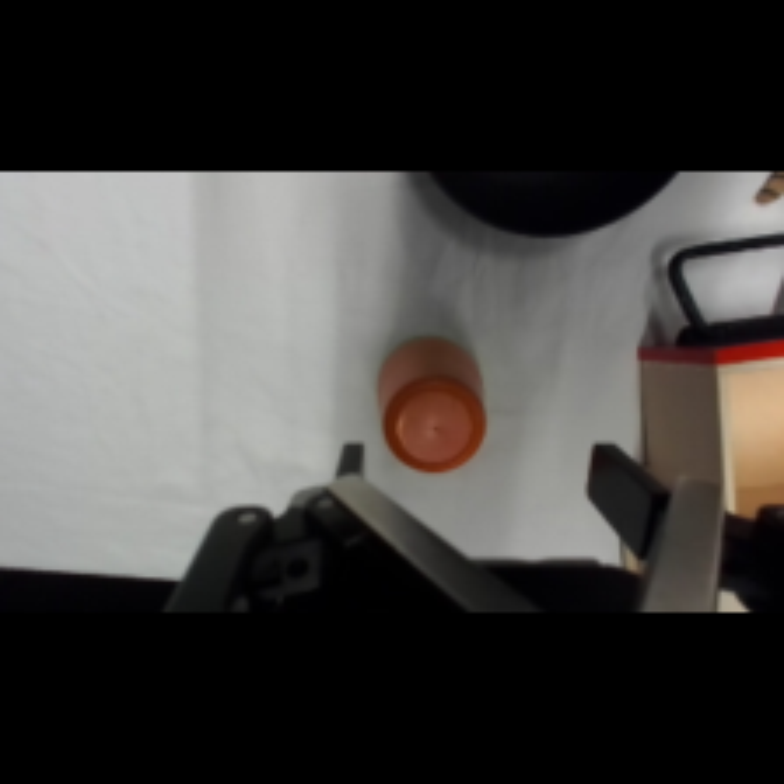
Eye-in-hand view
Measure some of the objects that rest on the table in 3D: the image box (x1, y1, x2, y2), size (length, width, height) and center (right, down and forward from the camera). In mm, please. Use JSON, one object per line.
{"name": "orange cup", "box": [378, 340, 486, 472], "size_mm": [73, 69, 86], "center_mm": [25, 2, 295]}

